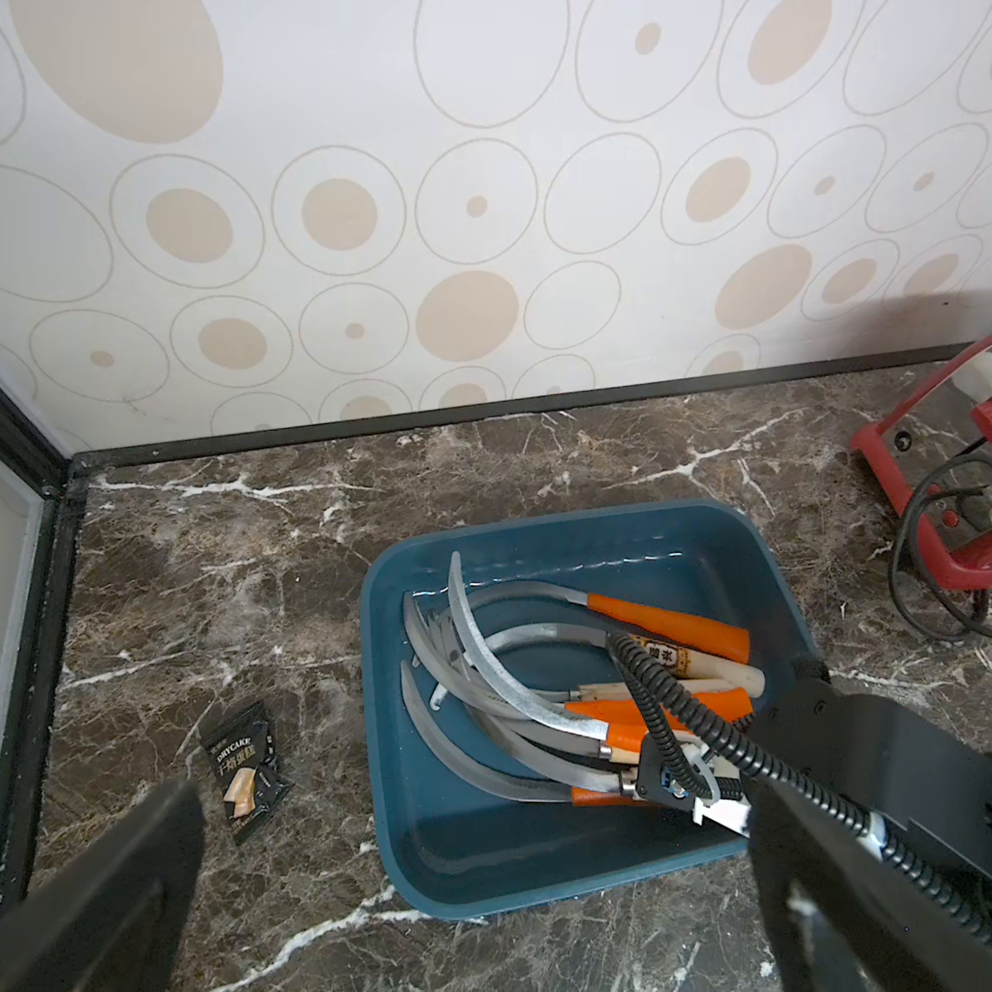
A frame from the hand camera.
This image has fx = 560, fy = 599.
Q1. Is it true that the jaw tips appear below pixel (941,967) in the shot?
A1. No.

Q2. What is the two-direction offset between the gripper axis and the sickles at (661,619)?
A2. You'd move 6.5 inches right and 9.1 inches down.

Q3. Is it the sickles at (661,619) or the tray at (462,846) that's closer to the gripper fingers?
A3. That's the tray.

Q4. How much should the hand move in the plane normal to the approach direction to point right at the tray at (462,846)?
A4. It's 0.4 inches left and 12.4 inches down.

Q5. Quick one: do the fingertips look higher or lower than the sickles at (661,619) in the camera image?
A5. The fingertips are lower in the camera image.

